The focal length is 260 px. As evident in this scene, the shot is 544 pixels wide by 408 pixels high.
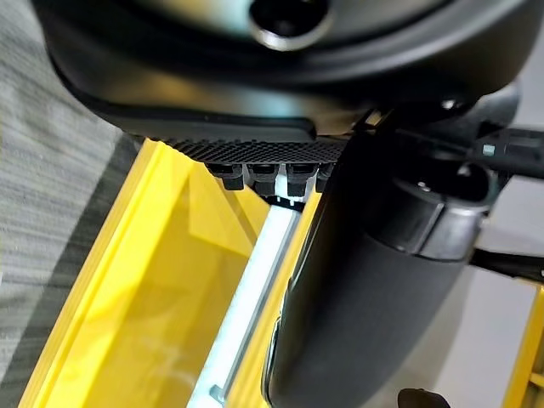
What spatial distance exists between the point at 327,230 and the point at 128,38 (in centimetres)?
5.6

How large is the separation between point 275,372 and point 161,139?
83mm

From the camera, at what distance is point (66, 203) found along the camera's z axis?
0.59 m

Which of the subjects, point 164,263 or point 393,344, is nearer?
point 393,344

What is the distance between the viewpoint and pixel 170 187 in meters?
0.55

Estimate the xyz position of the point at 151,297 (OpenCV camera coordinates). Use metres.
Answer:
(-0.301, 0.181, 0.591)

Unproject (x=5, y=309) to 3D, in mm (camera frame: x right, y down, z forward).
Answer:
(-596, 194, 542)

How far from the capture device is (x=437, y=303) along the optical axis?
0.06 metres

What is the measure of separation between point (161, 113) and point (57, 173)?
0.68 metres

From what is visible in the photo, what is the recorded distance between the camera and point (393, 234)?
0.05 metres

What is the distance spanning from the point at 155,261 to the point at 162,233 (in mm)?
65

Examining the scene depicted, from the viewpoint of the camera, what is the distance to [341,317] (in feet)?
0.22

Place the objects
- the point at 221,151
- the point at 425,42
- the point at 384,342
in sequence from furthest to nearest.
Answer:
the point at 221,151, the point at 384,342, the point at 425,42

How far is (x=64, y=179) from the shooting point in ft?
1.87

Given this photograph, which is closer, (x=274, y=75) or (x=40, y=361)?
(x=274, y=75)

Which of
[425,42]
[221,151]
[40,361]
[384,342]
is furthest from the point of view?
[40,361]

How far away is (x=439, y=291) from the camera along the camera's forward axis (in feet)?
0.20

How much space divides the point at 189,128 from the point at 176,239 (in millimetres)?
582

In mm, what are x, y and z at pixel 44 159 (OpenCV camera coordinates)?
(-496, -124, 531)

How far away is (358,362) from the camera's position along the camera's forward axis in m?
0.07

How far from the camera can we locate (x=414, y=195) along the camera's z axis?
0.05 m
